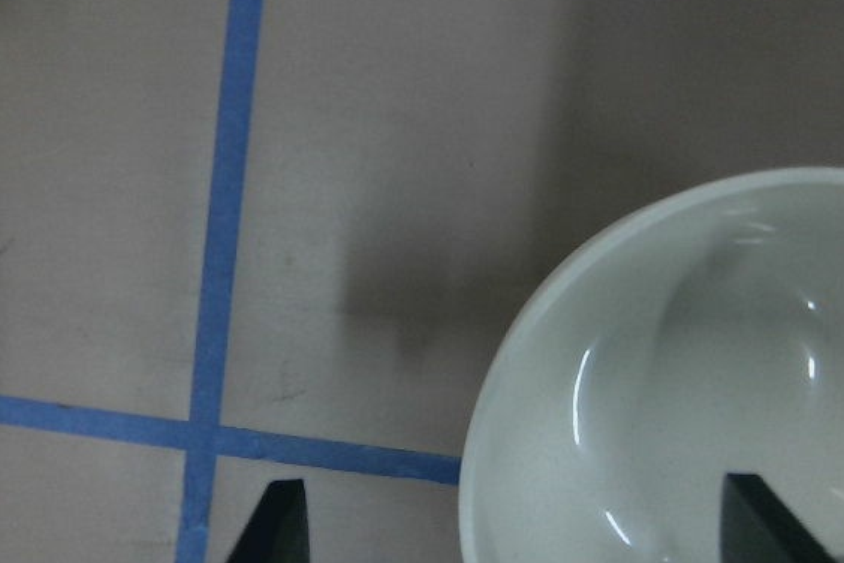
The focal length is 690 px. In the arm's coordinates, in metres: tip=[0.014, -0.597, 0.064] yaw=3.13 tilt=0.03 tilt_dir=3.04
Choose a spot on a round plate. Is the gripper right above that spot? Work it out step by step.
Round plate: at (742, 327)
Going straight down, the gripper lands at: (489, 397)
Gap right in the picture ≈ 0.081 m
Gap up in the picture ≈ 0.023 m
Picture right, in the arm's axes = (cos(yaw), sin(yaw)) = (cos(3.13), sin(3.13)) = (-1.000, 0.012)
Picture up, in the arm's axes = (-sin(yaw), cos(yaw)) = (-0.012, -1.000)
Move = gap right · picture right + gap up · picture up = 0.081 · (-1.000, 0.012) + 0.023 · (-0.012, -1.000) = (-0.081, -0.022) m
New position = tip + move = (0.014, -0.597) + (-0.081, -0.022) = (-0.067, -0.619) m
Length of the move = √((-0.081)² + (-0.022)²) = 0.084 m
Lined up (within 0.02 m)? 0.084 ≥ 0.02, so no
